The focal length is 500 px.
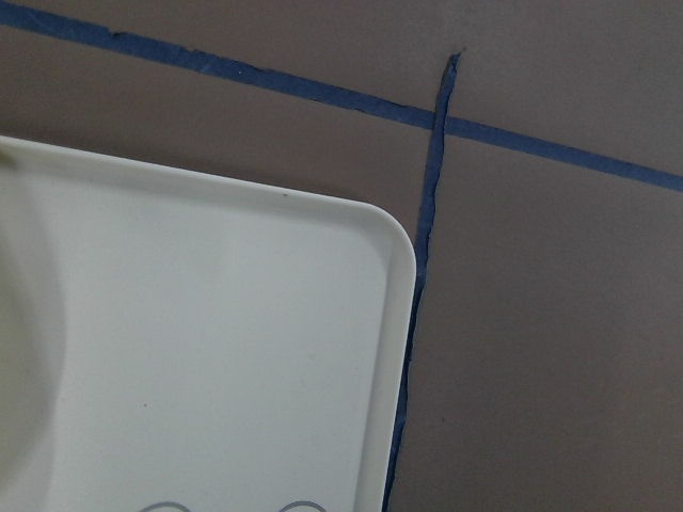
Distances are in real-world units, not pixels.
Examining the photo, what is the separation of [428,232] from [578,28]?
158mm

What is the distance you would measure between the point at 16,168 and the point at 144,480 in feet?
0.496

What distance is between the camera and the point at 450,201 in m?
0.277

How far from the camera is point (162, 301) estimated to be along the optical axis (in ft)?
0.756

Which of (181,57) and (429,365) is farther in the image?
(429,365)

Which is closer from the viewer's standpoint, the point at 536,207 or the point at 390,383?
the point at 390,383

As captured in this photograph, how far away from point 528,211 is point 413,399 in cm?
12.9

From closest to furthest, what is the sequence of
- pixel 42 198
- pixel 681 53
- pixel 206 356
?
pixel 42 198
pixel 206 356
pixel 681 53

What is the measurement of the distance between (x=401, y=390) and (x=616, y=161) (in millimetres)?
197

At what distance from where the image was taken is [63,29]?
21.4 centimetres

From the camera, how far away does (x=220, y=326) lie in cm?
23.9

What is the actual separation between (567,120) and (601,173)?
0.135ft

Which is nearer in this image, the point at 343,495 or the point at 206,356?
the point at 206,356

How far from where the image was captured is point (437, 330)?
0.914 feet

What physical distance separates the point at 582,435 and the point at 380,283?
0.173 m

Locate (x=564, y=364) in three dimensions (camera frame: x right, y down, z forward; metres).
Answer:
(0.138, 0.065, 0.308)

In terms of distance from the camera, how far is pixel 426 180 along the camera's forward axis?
0.891ft

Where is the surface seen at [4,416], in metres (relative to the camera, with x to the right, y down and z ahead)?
(-0.145, 0.068, 0.213)

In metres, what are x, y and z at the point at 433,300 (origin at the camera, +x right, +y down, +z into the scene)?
(0.051, 0.023, 0.277)

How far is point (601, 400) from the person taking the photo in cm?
31.9

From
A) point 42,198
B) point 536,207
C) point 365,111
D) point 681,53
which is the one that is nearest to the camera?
point 42,198

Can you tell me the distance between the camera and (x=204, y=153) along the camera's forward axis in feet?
0.770

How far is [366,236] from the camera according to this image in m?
0.259
